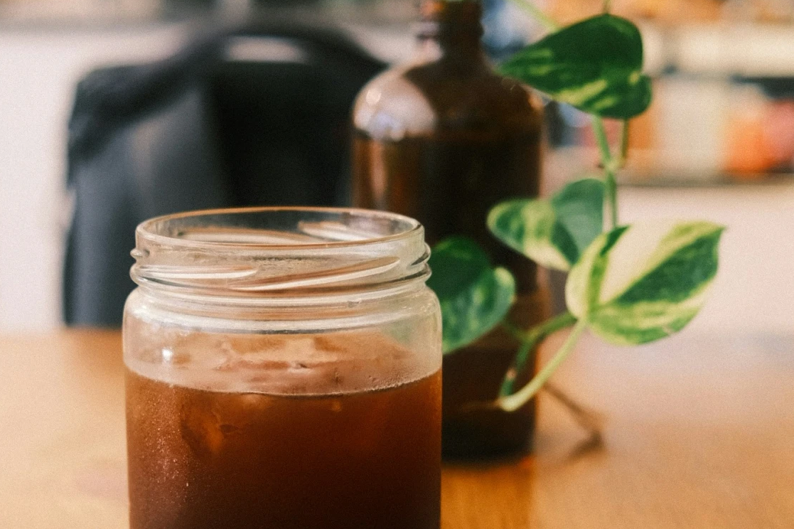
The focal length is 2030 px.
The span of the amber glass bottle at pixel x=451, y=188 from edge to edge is 6cm.
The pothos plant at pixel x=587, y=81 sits 63cm from the camera.
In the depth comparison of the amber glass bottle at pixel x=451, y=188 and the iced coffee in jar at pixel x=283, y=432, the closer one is the iced coffee in jar.
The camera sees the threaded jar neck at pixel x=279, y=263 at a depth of 56cm.
